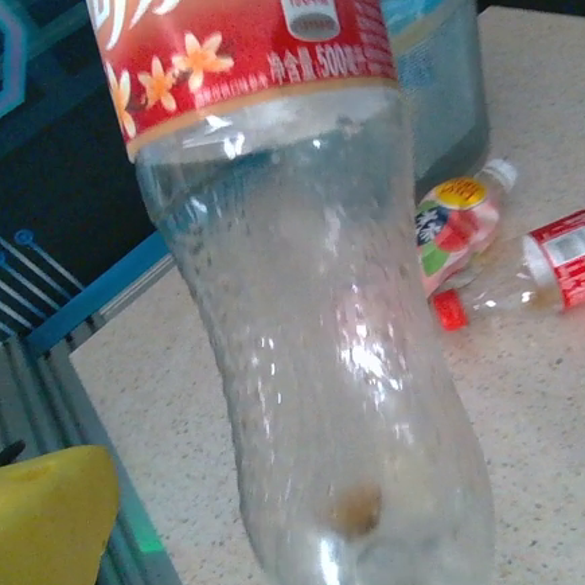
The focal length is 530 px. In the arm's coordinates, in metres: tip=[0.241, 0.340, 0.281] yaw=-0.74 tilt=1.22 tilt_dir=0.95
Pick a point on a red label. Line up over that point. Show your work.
Red label: pixel (205, 30)
Spot straight below the gripper: (380, 503)
Offset right in the picture ≈ -0.007 m
Offset up in the picture ≈ 0.056 m
Picture right, in the arm's axes = (cos(yaw), sin(yaw)) = (cos(-0.74), sin(-0.74)) = (0.738, -0.674)
Picture up, in the arm's axes = (-sin(yaw), cos(yaw)) = (0.674, 0.738)
Move = offset right · picture right + offset up · picture up = -0.007 · (0.738, -0.674) + 0.056 · (0.674, 0.738) = (0.033, 0.046) m
New position = tip + move = (0.241, 0.340) + (0.033, 0.046) = (0.274, 0.386) m
Length of the move = √(0.033² + 0.046²) = 0.057 m
Already lined up (within 0.02 m)? 0.057 ≥ 0.02, so no
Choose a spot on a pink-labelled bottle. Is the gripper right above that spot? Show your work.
Pink-labelled bottle: pixel (581, 257)
Spot straight below the gripper: (380, 503)
Offset right in the picture ≈ 0.096 m
Offset up in the picture ≈ 0.214 m
Picture right, in the arm's axes = (cos(yaw), sin(yaw)) = (cos(-0.74), sin(-0.74)) = (0.738, -0.674)
Picture up, in the arm's axes = (-sin(yaw), cos(yaw)) = (0.674, 0.738)
Move = offset right · picture right + offset up · picture up = 0.096 · (0.738, -0.674) + 0.214 · (0.674, 0.738) = (0.215, 0.093) m
New position = tip + move = (0.241, 0.340) + (0.215, 0.093) = (0.456, 0.433) m
Length of the move = √(0.215² + 0.093²) = 0.234 m
Lined up (within 0.02 m)? 0.234 ≥ 0.02, so no
